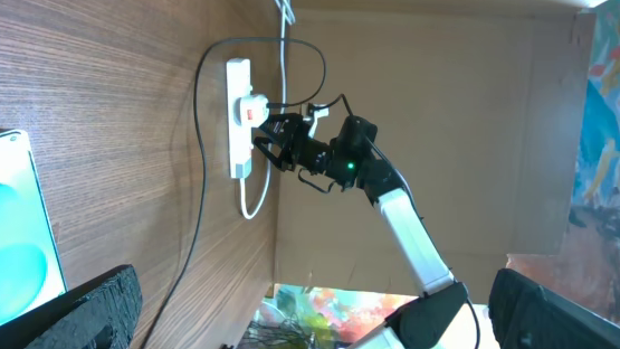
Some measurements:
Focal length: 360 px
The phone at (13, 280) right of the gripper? No
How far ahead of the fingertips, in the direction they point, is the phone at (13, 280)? Around 0.101 m
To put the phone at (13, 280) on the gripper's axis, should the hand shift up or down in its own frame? Down
